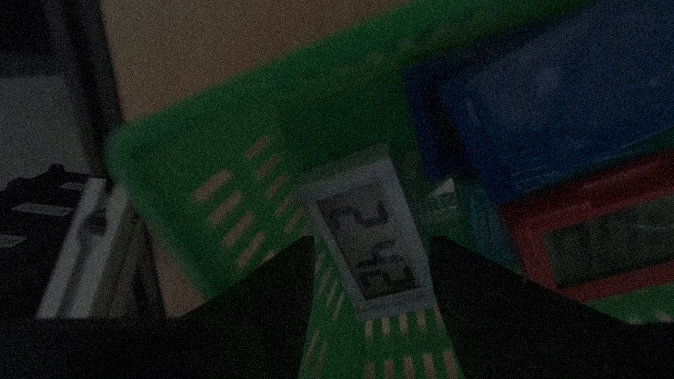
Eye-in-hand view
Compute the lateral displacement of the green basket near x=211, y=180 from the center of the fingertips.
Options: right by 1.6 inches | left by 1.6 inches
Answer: left by 1.6 inches
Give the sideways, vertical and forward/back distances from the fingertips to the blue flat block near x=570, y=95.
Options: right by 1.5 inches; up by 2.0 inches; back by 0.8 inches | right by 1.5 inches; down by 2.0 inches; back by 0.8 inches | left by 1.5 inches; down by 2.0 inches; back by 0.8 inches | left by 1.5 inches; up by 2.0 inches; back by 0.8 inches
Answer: right by 1.5 inches; up by 2.0 inches; back by 0.8 inches
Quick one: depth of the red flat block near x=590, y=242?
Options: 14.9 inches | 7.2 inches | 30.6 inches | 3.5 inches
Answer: 3.5 inches
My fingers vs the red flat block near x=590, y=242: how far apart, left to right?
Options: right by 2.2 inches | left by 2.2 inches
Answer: right by 2.2 inches
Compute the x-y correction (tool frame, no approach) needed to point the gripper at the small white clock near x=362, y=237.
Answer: left by 0.1 inches; up by 0.1 inches
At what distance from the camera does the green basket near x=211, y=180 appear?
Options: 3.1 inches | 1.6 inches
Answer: 3.1 inches
